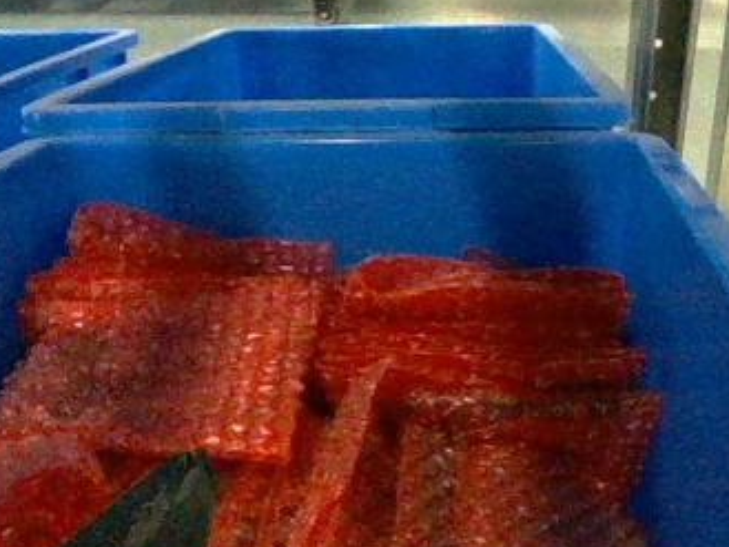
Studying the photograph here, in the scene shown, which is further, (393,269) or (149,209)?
(149,209)

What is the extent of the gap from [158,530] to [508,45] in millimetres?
891

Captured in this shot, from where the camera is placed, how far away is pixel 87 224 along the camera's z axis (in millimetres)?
474

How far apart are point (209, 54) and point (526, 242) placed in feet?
1.533

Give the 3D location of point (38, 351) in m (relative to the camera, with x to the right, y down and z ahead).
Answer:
(-0.148, 0.035, 0.430)

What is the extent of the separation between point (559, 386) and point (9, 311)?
26.6 cm

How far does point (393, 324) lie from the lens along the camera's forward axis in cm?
41.3

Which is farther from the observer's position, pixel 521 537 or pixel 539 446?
pixel 539 446

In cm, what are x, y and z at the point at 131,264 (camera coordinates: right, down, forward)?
(-11.5, -0.5, 46.7)

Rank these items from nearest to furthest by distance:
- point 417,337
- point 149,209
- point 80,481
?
1. point 80,481
2. point 417,337
3. point 149,209

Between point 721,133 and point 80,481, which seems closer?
point 80,481

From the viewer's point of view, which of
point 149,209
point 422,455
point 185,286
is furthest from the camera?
point 149,209

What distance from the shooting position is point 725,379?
27.8cm

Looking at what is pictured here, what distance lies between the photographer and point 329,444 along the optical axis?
0.349 metres

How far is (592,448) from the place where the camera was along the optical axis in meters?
0.388

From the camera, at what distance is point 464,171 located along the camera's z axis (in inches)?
19.16

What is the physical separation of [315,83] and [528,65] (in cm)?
22.5

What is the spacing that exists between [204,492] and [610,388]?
0.320m

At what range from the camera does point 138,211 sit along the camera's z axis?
1.572ft

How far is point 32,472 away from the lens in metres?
0.310

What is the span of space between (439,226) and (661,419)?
0.177 meters

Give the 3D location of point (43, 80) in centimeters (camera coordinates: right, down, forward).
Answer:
(-25.3, -15.5, 74.6)

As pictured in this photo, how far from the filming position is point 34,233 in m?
0.478
